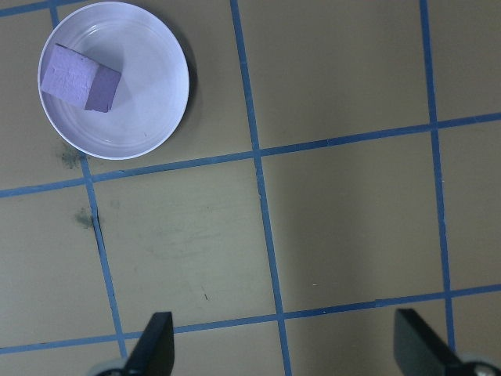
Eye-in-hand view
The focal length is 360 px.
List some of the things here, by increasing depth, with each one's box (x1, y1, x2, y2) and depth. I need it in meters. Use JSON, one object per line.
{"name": "purple block", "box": [41, 44, 121, 113], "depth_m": 0.429}
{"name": "white plate", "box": [38, 2, 189, 159], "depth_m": 0.491}

